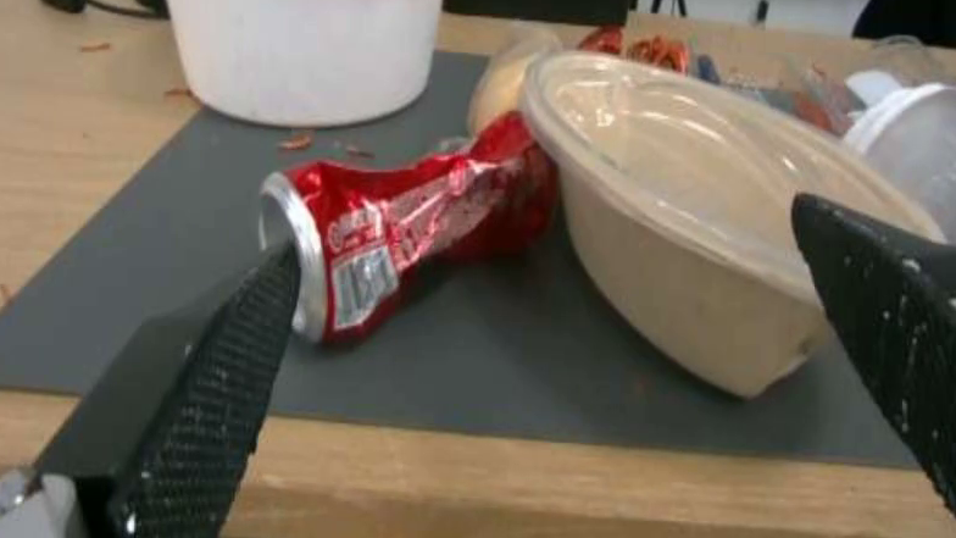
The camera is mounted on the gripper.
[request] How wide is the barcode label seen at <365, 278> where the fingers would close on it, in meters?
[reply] 0.027 m.
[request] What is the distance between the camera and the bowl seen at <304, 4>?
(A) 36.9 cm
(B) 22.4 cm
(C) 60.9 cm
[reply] (A)
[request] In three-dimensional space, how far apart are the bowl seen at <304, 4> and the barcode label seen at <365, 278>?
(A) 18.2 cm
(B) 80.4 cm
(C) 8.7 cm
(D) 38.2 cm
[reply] (A)
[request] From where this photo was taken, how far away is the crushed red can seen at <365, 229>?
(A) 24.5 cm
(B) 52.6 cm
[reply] (A)
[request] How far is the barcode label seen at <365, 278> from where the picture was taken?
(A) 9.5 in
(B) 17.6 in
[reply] (A)
